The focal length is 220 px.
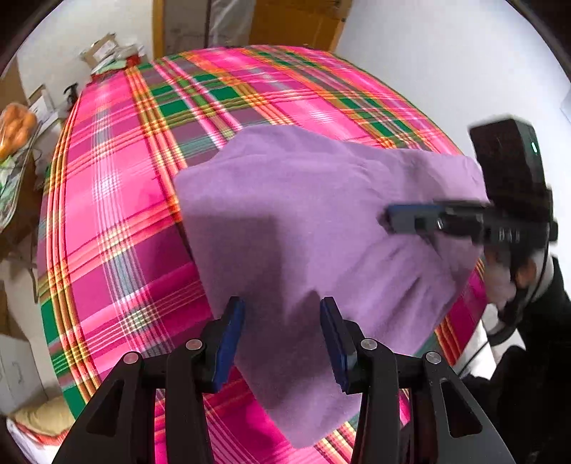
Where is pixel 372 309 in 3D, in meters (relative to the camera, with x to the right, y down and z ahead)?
(0.063, 0.046, 0.145)

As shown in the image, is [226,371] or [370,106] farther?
[370,106]

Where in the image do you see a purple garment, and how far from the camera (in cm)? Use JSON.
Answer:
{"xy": [321, 221], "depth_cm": 15.5}

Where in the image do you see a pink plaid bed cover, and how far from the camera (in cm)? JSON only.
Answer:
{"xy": [118, 199], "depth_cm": 15.6}

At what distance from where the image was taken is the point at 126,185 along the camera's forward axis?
16.3 cm

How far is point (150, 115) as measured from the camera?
8.32 inches

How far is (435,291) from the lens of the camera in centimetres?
16.4

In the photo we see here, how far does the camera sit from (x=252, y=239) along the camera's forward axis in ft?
0.46

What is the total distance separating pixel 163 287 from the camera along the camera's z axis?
13.7 cm

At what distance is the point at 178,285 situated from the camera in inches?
5.52

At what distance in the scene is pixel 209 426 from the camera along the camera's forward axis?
10.2 centimetres

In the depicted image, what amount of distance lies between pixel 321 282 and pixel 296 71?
422mm

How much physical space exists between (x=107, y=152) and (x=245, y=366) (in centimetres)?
26.0

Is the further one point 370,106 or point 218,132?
point 370,106

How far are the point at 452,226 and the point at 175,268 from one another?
0.20 metres

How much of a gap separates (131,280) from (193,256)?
0.06 m

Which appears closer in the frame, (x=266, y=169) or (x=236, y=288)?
(x=236, y=288)

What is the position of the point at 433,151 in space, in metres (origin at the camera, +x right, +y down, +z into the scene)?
(0.275, -0.174, 0.311)

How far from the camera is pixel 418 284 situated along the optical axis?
0.16 meters
